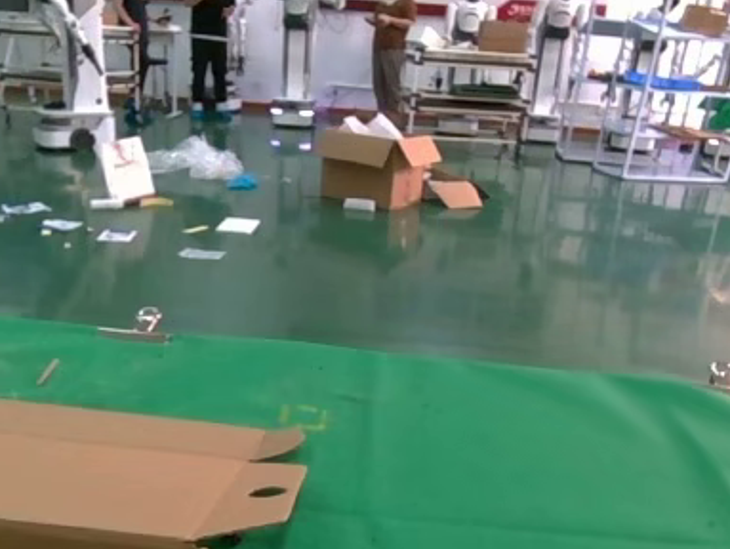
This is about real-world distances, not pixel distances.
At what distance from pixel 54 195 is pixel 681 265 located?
10.478 ft

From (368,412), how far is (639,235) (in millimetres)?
3721

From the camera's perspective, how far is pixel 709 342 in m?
2.826

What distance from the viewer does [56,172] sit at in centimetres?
433.1

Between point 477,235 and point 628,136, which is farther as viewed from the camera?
point 628,136

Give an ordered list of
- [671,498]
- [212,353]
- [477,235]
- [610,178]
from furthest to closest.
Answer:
[610,178]
[477,235]
[212,353]
[671,498]

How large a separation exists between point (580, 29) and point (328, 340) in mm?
3860

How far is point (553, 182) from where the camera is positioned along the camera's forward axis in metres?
4.972

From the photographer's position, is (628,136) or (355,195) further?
(628,136)

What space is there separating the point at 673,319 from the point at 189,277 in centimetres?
196.4

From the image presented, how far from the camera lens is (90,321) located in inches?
102.48

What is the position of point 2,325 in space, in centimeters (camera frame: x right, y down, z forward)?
(-36.7, 5.1, 73.6)

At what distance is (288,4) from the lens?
561.2 cm

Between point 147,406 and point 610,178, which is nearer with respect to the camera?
point 147,406

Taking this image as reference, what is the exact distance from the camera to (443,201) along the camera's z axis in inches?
171.73

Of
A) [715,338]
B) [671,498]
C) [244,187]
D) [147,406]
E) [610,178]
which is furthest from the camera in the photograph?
[610,178]

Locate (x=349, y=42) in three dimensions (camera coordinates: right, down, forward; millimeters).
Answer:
(-122, -1724, 5786)

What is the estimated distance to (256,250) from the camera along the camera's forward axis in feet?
11.212

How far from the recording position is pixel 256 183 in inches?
174.81

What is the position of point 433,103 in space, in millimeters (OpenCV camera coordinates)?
(490, -1225, 5588)

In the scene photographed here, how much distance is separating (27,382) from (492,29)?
5352 millimetres

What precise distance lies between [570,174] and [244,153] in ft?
7.178

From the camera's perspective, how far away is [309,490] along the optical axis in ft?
1.712
